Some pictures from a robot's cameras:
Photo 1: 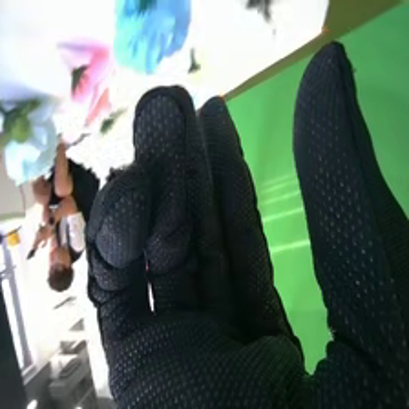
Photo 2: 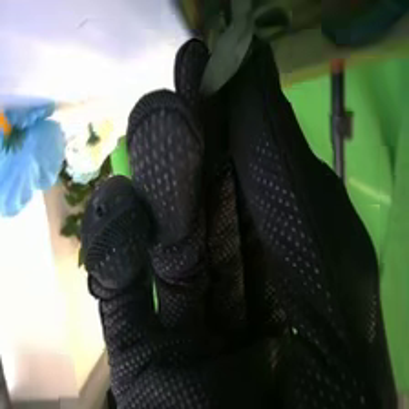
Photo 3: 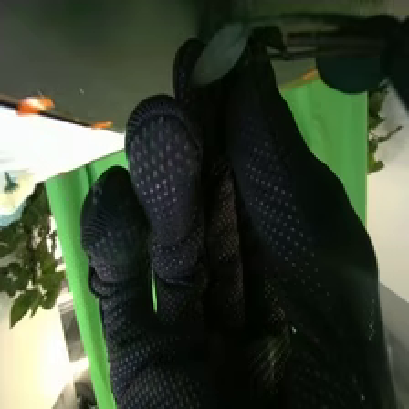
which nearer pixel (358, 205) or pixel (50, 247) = pixel (358, 205)
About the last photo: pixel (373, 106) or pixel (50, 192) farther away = pixel (373, 106)
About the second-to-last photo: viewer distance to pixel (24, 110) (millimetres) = 116
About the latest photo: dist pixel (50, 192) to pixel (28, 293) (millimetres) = 1756
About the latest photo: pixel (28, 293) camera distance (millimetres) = 2378
